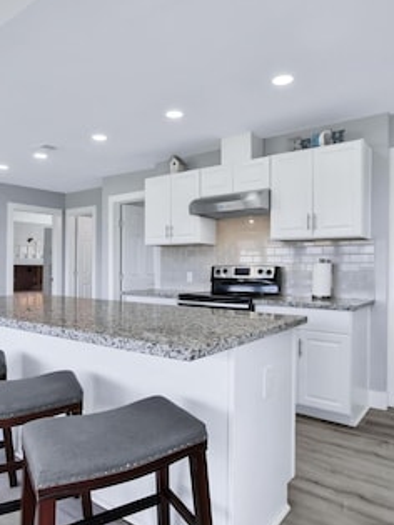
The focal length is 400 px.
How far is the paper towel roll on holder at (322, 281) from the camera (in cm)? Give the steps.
Opposite edges: (323, 258), (322, 299)
Real size ~ 33.0 cm
Size in pixels = sqrt((323 - 322)**2 + (299 - 258)**2) = 41 px
Distance from the camera = focal length * real size / size in pixels = 400 * 33.0 / 41 = 322.0 cm
